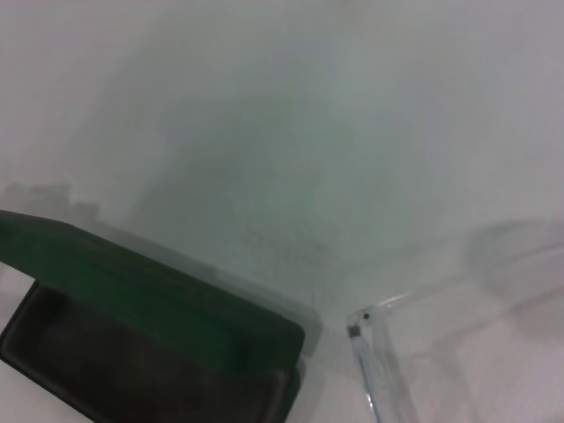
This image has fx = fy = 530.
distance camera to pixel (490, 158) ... 0.26 m
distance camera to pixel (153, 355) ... 0.25 m
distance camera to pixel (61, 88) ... 0.37 m
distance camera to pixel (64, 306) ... 0.28 m
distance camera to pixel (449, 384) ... 0.22 m
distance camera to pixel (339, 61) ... 0.31 m
